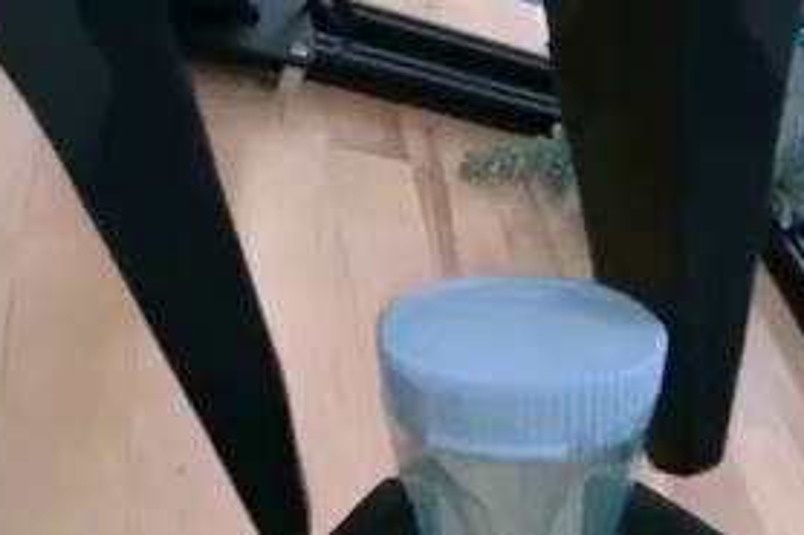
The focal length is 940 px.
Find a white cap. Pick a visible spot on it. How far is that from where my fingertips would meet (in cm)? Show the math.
Where the fingertips would meet: pixel (517, 529), depth ≈ 10.9 cm
White cap: pixel (522, 357), depth ≈ 8.2 cm
Forward = object depth - fingertip depth = 8.2 - 10.9 = -2.7 cm
Right of the fingertips ≈ -0.2 cm
Down from the fingertips ≈ -2.0 cm
Distance = sqrt(forward^2 + right^2 + down^2) = sqrt((-2.7)^2 + (-0.2)^2 + (-2.0)^2) = 3.4 cm
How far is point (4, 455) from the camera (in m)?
0.309
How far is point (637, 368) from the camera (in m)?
0.081
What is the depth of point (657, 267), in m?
0.092
